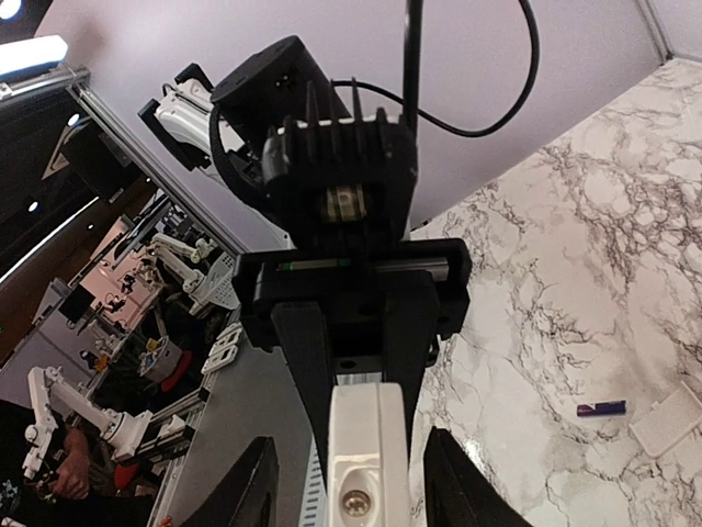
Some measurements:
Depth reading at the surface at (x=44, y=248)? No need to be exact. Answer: Approx. 3925 mm
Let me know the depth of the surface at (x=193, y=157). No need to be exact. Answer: Approx. 440 mm
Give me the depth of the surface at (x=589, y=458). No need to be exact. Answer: Approx. 223 mm
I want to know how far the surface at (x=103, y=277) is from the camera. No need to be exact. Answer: Approx. 3442 mm
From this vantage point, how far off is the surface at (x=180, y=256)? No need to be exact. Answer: Approx. 1367 mm
